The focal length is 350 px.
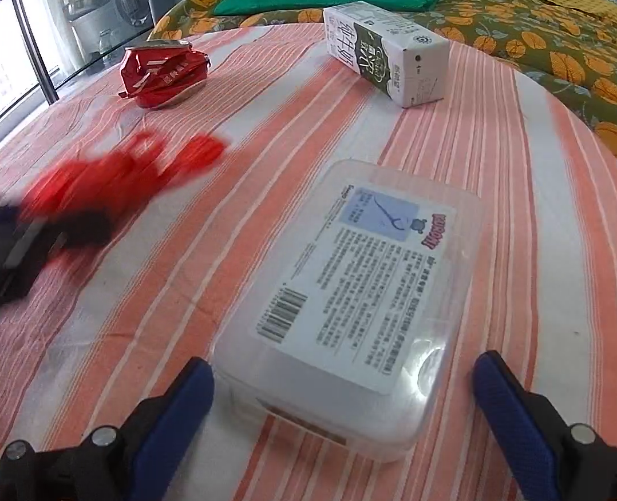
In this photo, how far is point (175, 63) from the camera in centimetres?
23.9

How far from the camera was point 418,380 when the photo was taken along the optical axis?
7.6 centimetres

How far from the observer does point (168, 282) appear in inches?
5.58

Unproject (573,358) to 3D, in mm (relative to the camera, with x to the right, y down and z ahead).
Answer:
(97, 39, 98)

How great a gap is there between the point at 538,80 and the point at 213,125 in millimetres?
342

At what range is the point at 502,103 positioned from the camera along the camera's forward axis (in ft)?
0.72

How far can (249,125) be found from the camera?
0.708ft

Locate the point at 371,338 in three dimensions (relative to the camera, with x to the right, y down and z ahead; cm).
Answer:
(1.5, 2.2, 8.3)

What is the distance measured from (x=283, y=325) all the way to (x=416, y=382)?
3.6 cm

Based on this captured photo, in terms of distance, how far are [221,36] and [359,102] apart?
0.898 ft

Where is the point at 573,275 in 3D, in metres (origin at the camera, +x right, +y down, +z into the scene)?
(0.114, 0.009, 0.120)

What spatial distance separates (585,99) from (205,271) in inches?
16.48

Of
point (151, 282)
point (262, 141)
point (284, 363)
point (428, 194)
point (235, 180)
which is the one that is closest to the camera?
point (284, 363)

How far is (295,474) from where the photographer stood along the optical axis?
0.09 meters

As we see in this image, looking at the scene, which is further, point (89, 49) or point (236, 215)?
point (89, 49)

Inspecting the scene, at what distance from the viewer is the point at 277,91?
247 millimetres

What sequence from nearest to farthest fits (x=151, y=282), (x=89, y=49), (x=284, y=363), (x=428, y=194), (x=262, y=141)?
(x=284, y=363) < (x=428, y=194) < (x=151, y=282) < (x=262, y=141) < (x=89, y=49)

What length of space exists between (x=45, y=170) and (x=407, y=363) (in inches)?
12.21

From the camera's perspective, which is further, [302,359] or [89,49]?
[89,49]

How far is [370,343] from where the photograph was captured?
0.08 metres

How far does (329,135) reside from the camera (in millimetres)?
199

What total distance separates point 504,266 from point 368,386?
3.49 inches

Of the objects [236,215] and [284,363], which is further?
[236,215]
